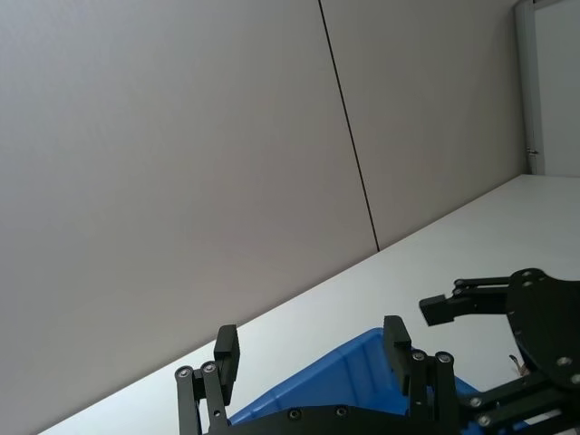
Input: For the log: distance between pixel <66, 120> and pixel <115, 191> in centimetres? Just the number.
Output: 9.7
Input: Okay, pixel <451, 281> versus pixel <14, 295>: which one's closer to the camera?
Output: pixel <14, 295>
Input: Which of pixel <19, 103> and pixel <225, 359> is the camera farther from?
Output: pixel <19, 103>
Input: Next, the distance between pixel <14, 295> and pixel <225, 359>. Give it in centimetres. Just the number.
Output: 38.9
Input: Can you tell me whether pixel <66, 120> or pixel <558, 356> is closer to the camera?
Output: pixel <558, 356>
